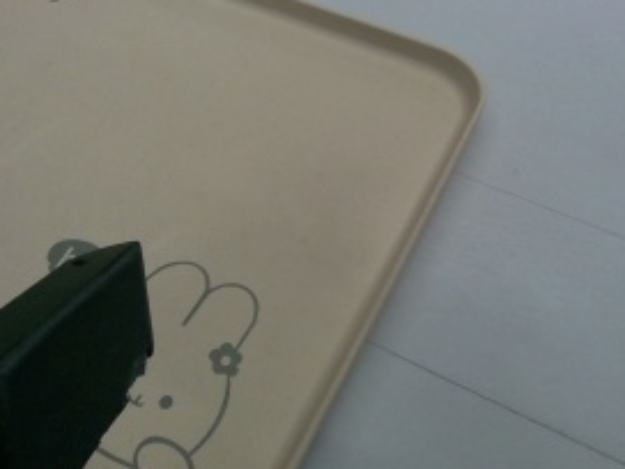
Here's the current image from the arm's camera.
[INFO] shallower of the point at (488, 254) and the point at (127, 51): The point at (488, 254)
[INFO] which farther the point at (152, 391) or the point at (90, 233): The point at (90, 233)
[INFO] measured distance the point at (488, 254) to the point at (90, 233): 7in
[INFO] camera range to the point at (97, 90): 10in
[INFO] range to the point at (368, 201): 9in
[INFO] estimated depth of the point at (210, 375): 7in
